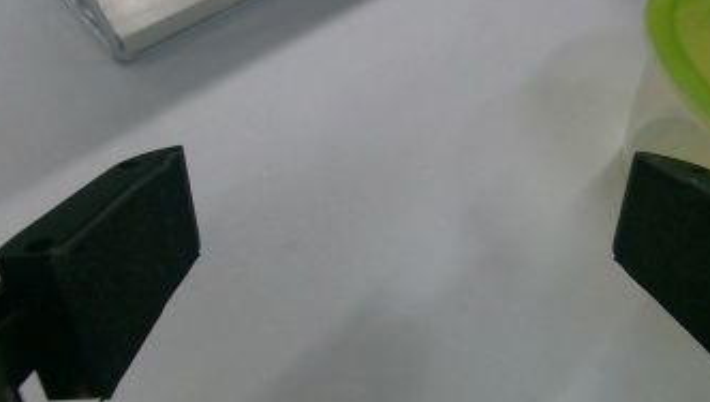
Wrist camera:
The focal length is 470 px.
The 3D distance between point [229, 225] and point [58, 1] comes to 198 mm.
Of point [244, 368] and point [212, 35], nearest the camera position is point [244, 368].
The camera is separated from point [146, 99] by 212 mm.
From the viewpoint of this photo, point [229, 225] is 170 mm away.
Point [525, 326] is at a depth of 141 mm.
Point [259, 326] appears at a camera distance of 148 mm.
From the lens, point [58, 1] is about 265 mm away.
